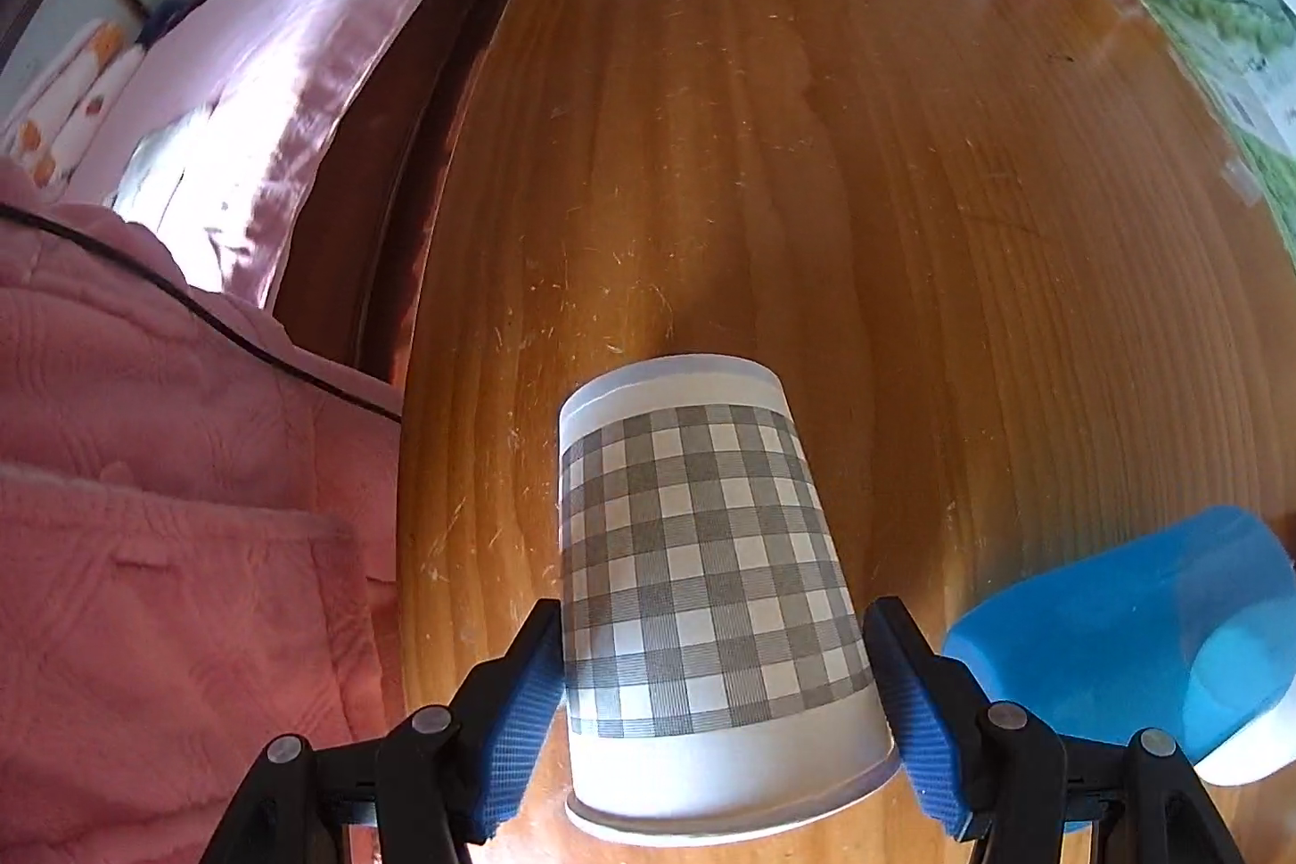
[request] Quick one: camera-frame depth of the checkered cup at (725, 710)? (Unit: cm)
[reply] about 7.7 centimetres
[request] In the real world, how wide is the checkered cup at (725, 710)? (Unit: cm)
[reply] about 5.2 centimetres
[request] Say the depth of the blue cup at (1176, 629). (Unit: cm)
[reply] about 11.6 centimetres
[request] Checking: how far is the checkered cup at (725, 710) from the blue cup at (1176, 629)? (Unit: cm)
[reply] about 14.0 centimetres
